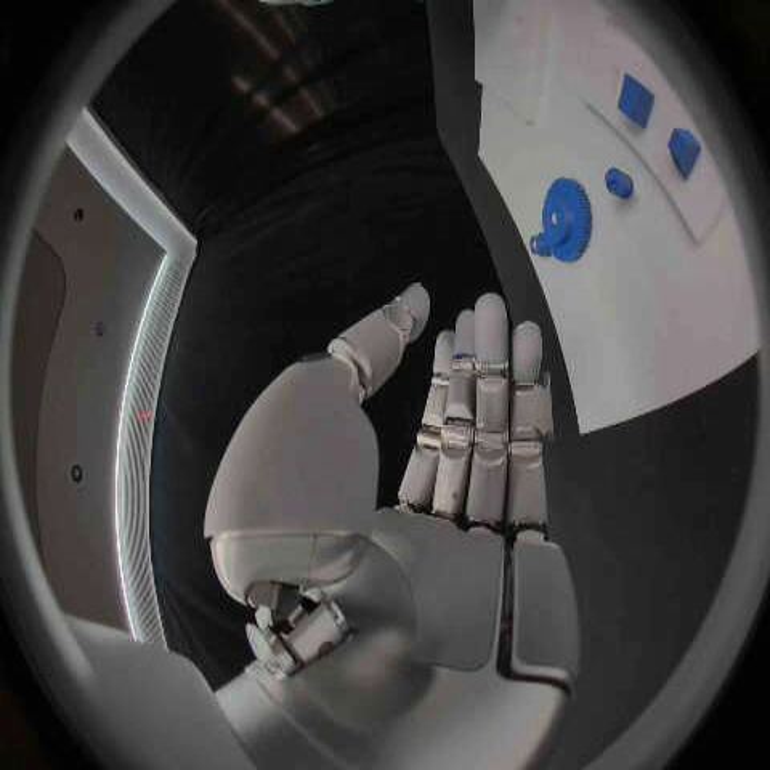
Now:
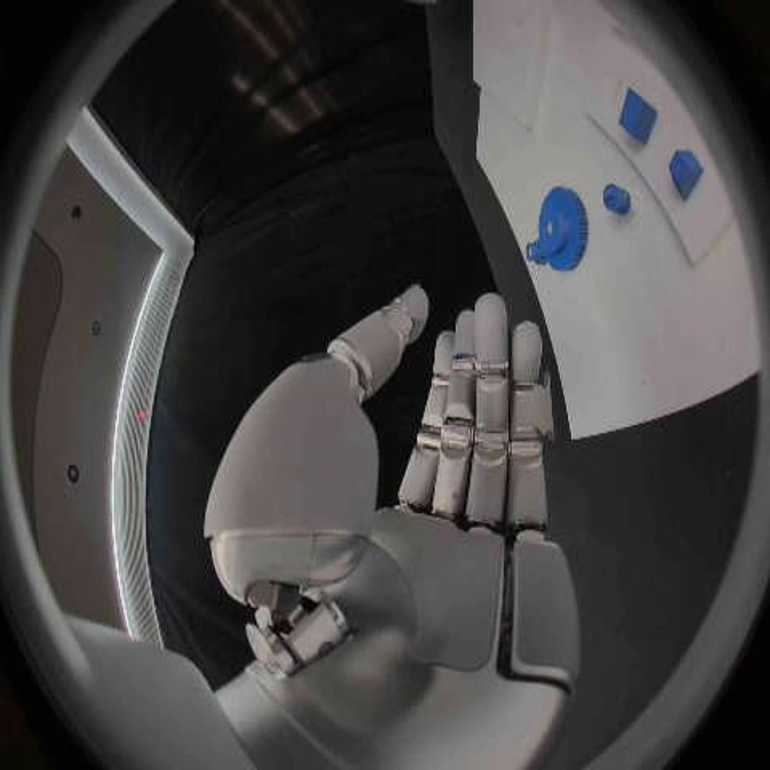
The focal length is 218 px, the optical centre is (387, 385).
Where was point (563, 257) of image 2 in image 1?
[568, 248]
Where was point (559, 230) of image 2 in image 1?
[563, 221]
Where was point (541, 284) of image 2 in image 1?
[545, 276]
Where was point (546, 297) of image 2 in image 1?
[550, 290]
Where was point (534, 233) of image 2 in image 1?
[538, 226]
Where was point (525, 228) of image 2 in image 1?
[528, 221]
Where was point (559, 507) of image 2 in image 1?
[565, 504]
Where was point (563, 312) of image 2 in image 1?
[568, 303]
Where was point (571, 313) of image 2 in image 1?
[577, 304]
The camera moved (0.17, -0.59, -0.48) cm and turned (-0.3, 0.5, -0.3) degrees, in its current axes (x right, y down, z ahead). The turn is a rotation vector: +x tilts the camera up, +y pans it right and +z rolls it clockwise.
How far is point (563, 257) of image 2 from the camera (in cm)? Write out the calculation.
Same point in image 1: (568, 248)
Lens distortion: too large to triangulate
Depth ≈ 14.0 cm
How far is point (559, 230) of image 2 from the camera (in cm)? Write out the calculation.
Same point in image 1: (563, 221)
Lens distortion: too large to triangulate
Depth ≈ 13.0 cm
